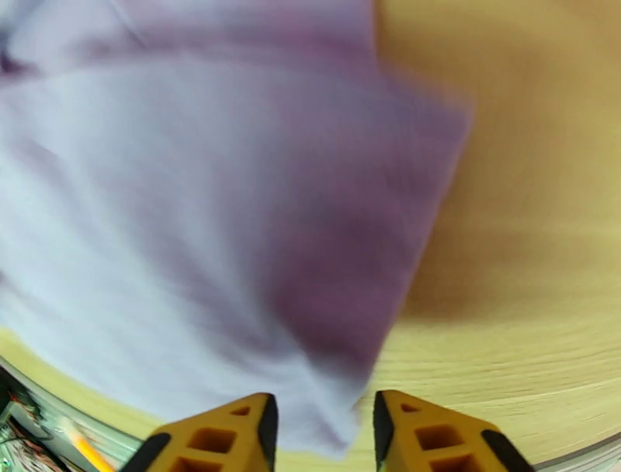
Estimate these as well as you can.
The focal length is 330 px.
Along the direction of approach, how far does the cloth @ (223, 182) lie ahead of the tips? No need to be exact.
30 millimetres.
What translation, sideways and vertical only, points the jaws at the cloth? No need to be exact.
Left by 30 millimetres, then up by 59 millimetres.
